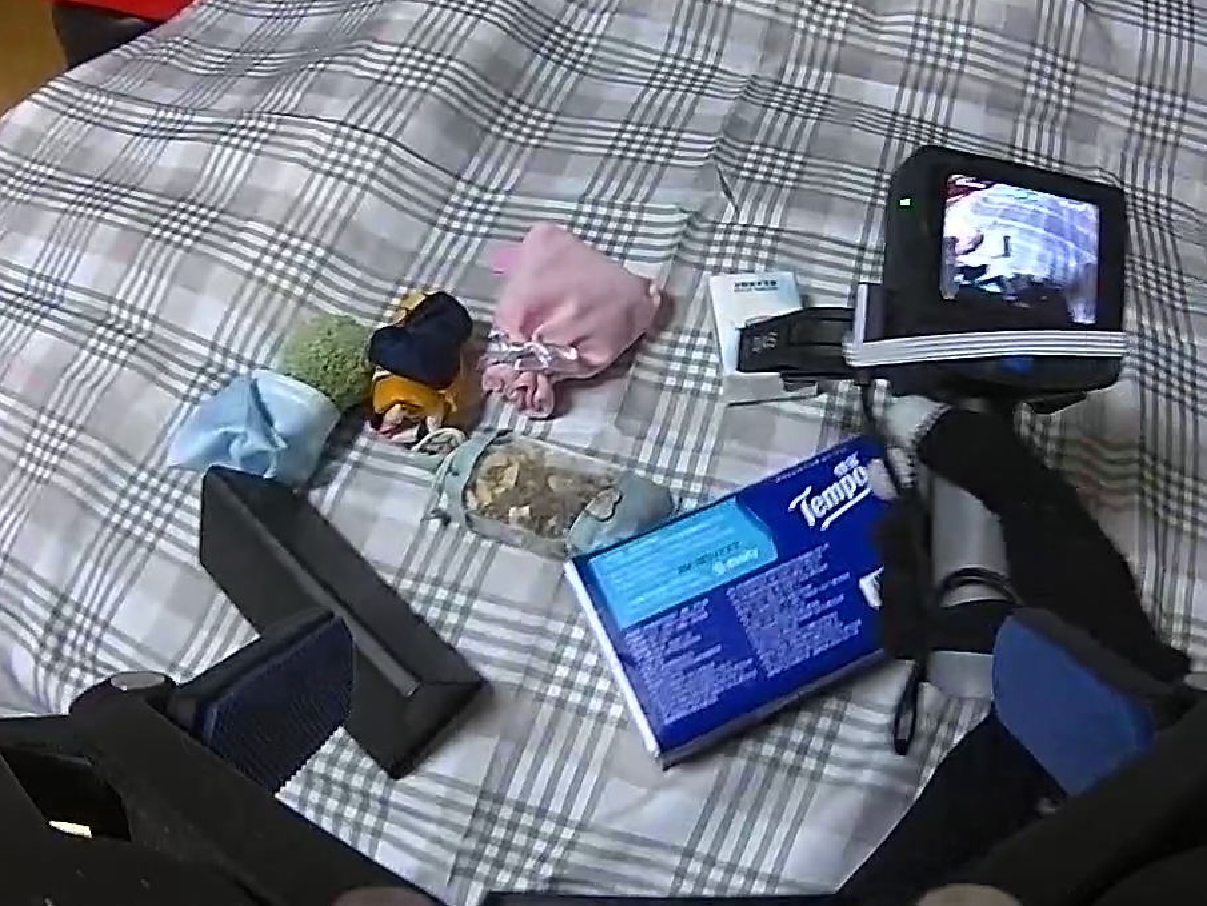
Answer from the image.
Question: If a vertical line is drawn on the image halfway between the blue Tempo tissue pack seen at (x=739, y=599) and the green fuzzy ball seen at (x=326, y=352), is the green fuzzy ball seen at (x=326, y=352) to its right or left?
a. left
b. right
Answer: a

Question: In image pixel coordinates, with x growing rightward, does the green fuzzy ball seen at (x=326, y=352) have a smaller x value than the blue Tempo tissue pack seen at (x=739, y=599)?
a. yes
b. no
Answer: a

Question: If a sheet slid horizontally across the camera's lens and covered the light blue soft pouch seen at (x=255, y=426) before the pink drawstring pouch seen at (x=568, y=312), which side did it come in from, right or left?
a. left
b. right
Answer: a

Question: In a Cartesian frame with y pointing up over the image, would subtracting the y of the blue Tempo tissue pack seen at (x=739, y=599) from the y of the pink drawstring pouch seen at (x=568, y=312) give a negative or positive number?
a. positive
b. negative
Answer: a

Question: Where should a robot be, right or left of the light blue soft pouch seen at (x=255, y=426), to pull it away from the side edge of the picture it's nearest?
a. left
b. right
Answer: b

